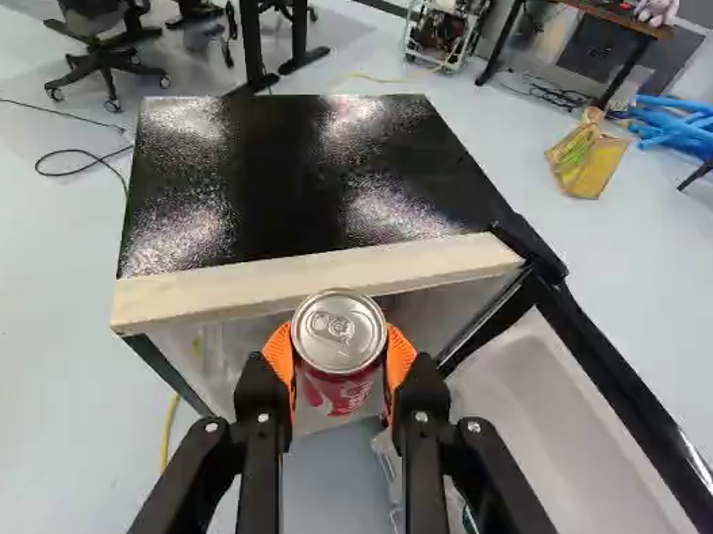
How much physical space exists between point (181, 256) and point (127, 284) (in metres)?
0.055

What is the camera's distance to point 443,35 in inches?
105.74

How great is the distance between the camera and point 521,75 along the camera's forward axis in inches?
119.01

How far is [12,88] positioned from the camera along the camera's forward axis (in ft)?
5.705

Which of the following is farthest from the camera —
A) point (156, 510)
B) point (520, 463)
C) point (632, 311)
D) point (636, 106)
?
point (636, 106)

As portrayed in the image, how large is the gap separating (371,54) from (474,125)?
1.120 m

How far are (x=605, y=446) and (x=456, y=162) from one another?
0.393 m

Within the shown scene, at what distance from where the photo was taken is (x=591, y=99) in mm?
2893

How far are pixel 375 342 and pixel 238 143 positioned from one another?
387 millimetres

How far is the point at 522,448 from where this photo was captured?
0.415 metres

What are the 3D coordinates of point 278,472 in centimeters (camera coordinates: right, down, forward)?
(-2.6, 6.9, 10.4)

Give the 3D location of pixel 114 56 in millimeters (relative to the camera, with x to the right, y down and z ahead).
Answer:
(-1406, -1225, 1850)

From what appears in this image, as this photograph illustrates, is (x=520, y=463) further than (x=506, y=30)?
No

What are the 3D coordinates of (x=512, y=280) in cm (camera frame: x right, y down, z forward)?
(19.8, 1.8, 42.7)

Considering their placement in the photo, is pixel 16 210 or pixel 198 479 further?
pixel 16 210

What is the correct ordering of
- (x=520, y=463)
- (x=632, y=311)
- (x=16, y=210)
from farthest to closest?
1. (x=632, y=311)
2. (x=16, y=210)
3. (x=520, y=463)

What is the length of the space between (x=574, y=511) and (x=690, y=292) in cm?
189.3

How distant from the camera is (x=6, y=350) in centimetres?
91.8

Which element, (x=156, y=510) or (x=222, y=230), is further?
(x=222, y=230)

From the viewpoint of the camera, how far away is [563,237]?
1745 mm

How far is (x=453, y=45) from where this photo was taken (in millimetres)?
2667

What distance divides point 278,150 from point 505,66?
3403 millimetres

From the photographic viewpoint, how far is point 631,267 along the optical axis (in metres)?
1.689
